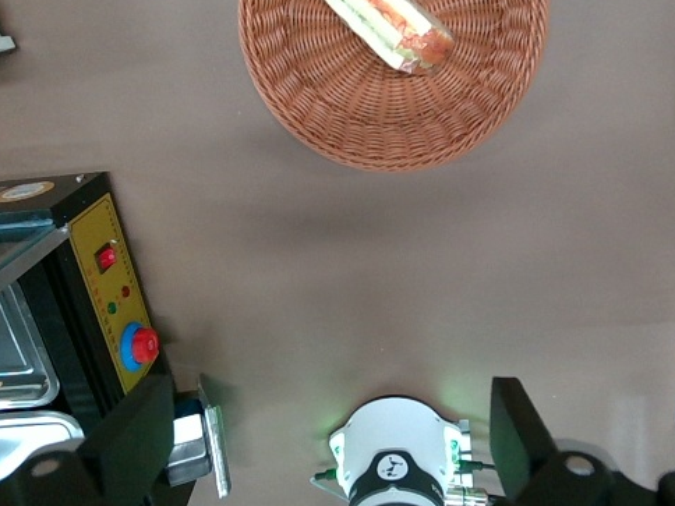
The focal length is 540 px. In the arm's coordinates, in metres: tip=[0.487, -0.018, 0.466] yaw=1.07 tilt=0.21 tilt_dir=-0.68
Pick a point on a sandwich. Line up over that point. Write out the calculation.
Sandwich: pixel (384, 10)
Spot straight below the gripper: (377, 109)
Offset right in the image ≈ 0.009 m
Offset up in the image ≈ 0.102 m
Image right, in the arm's axes = (cos(yaw), sin(yaw)) = (cos(1.07), sin(1.07)) = (0.480, 0.877)
Image up, in the arm's axes = (-sin(yaw), cos(yaw)) = (-0.877, 0.480)
Move = offset right × image right + offset up × image up = 0.009 × (0.480, 0.877) + 0.102 × (-0.877, 0.480) = (-0.085, 0.057) m
Target = tip + move = (0.487, -0.018) + (-0.085, 0.057) = (0.402, 0.039) m
Distance to move = √((-0.085)² + 0.057²) = 0.102 m
Already lined up (within 0.02 m)? 0.102 ≥ 0.02, so no
